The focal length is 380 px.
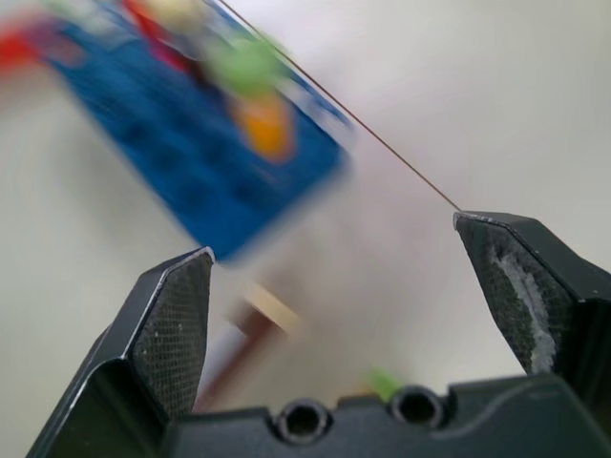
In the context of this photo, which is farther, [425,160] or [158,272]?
[425,160]

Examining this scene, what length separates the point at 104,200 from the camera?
0.927ft

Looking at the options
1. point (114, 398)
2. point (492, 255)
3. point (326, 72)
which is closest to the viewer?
point (114, 398)

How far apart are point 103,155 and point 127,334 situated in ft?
0.910

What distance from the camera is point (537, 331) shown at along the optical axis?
0.070m

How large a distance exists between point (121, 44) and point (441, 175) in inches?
10.30

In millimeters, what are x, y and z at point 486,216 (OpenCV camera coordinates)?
(44, -3, 88)

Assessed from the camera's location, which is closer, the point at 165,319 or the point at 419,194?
the point at 165,319

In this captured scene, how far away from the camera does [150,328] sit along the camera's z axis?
6.8 centimetres

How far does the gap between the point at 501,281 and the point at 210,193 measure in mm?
189

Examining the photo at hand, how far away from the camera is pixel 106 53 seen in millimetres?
279

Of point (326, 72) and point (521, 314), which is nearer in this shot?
point (521, 314)

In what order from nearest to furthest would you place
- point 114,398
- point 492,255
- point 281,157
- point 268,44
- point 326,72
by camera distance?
1. point 114,398
2. point 492,255
3. point 268,44
4. point 281,157
5. point 326,72

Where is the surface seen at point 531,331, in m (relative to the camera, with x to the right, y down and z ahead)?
(0.045, 0.020, 0.072)

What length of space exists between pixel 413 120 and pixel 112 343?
29.2cm

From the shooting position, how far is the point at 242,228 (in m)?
0.235

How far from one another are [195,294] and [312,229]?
0.594 ft

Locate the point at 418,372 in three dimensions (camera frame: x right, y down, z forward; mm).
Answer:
(72, 88, 230)

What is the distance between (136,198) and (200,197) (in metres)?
0.076

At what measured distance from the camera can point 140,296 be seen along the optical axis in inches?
2.82

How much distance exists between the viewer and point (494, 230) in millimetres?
83

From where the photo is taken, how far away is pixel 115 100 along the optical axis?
26.4cm

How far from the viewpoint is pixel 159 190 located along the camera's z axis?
0.785 ft
